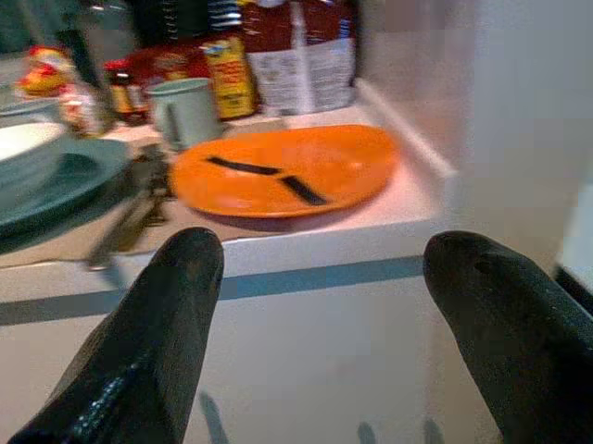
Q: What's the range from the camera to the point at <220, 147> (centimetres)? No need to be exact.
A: 44cm
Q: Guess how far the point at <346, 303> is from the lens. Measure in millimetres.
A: 338mm
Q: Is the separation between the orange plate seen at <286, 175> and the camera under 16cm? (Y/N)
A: N
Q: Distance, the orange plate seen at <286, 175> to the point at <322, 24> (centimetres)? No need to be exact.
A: 28cm
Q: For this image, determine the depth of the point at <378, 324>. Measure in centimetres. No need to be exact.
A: 35cm
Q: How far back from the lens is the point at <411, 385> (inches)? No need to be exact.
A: 16in
